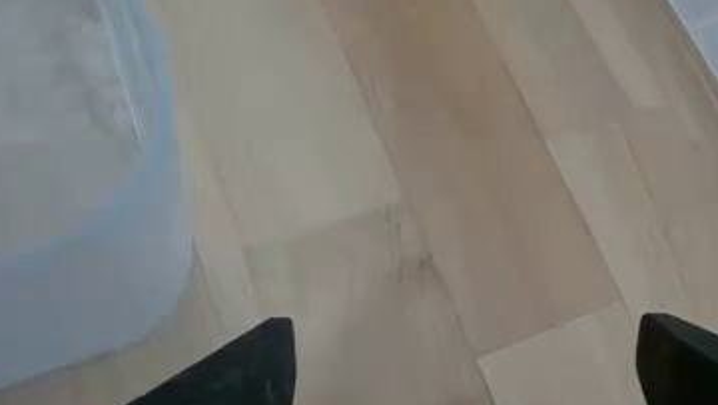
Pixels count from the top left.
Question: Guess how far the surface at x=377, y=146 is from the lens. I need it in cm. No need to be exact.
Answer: 19 cm

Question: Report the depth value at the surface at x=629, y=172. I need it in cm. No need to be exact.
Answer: 19 cm

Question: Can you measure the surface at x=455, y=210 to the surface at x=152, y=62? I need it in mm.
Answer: 99 mm

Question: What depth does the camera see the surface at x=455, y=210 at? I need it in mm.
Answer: 184 mm

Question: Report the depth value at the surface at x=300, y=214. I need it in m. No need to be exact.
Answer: 0.18 m

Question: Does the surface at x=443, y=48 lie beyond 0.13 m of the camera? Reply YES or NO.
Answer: YES

